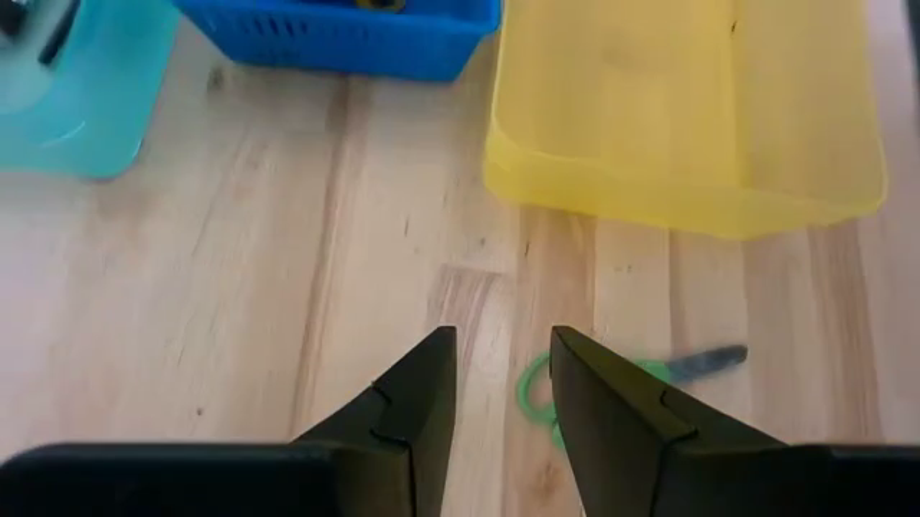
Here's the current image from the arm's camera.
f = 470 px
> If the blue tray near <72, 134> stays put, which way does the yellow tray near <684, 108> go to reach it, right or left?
Left.
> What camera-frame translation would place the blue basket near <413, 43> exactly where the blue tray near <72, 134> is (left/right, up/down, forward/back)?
Left 132 mm, then down 54 mm, then back 40 mm.
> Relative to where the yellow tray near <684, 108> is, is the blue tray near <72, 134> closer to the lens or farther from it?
Closer.
